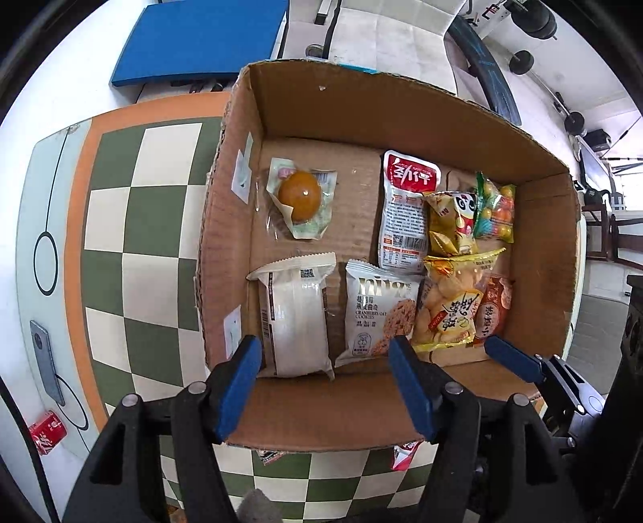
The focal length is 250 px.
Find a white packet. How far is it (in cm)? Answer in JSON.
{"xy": [295, 318], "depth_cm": 19.4}
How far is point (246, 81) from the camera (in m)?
0.115
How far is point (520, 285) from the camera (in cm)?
23.8
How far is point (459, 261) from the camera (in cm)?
18.9
